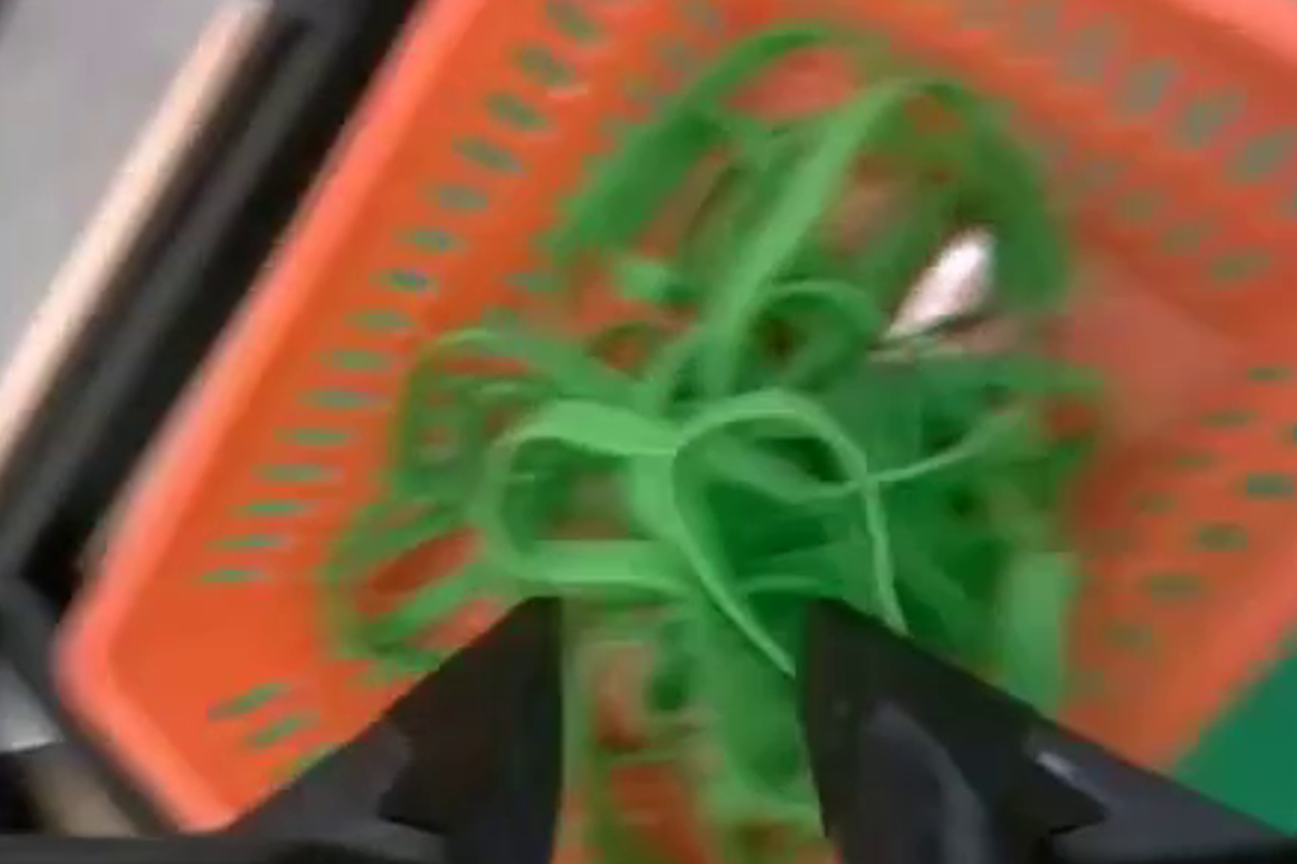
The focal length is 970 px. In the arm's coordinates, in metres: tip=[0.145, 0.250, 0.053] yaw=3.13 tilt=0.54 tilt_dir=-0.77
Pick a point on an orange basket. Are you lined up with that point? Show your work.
Orange basket: at (1289, 170)
Spot straight below the gripper: (730, 623)
Gap right in the image: about 0.062 m
Gap up in the image: about 0.051 m
Image right, in the arm's axes = (cos(yaw), sin(yaw)) = (cos(3.13), sin(3.13)) = (-1.000, 0.012)
Image up, in the arm's axes = (-sin(yaw), cos(yaw)) = (-0.012, -1.000)
Move = gap right * image right + gap up * image up = 0.062 * (-1.000, 0.012) + 0.051 * (-0.012, -1.000) = (-0.063, -0.050) m
New position = tip + move = (0.145, 0.250) + (-0.063, -0.050) = (0.082, 0.200) m
Distance to move = sqrt((-0.063)^2 + (-0.050)^2) = 0.080 m
Lined up (within 0.02 m)? 0.080 >= 0.02, so no
